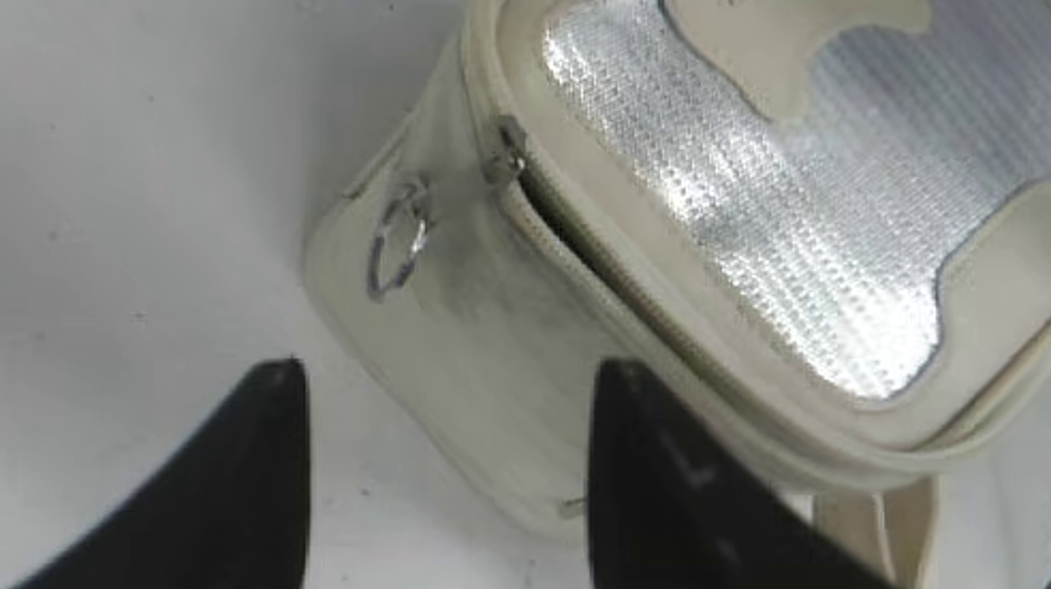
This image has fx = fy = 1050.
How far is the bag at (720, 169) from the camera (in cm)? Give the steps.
True size ~ 15.0 cm
Edges: (470, 2), (1040, 383)
Size in the image = sqrt((1040 - 470)**2 + (383 - 2)**2) = 686 px
Depth = focal length * true size / size in the image = 1050 * 15.0 / 686 = 23.0 cm
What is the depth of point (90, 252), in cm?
30.6
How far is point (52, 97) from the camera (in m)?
0.32
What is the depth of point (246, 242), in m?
0.32
